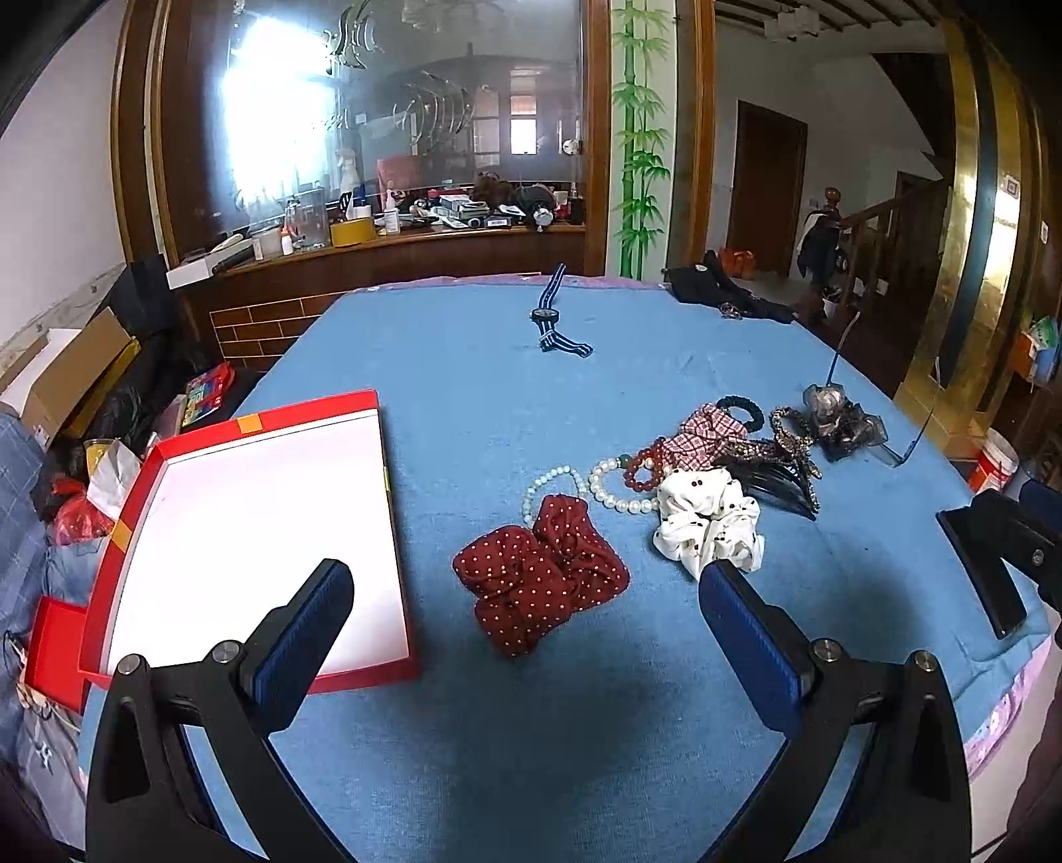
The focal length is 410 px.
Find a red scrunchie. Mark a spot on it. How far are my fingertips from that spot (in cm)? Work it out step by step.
Where the fingertips would meet: at (527, 550), depth ≈ 13.1 cm
Red scrunchie: at (536, 576), depth ≈ 21.0 cm
Ahead = object depth - fingertip depth = 21.0 - 13.1 = 7.9 cm
Right of the fingertips ≈ 0.5 cm
Down from the fingertips ≈ 3.5 cm
Distance = sqrt(ahead^2 + right^2 + down^2) = sqrt(7.9^2 + 0.5^2 + 3.5^2) = 8.7 cm
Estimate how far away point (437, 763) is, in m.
0.155
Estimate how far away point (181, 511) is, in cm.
25.9
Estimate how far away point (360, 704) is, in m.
0.176
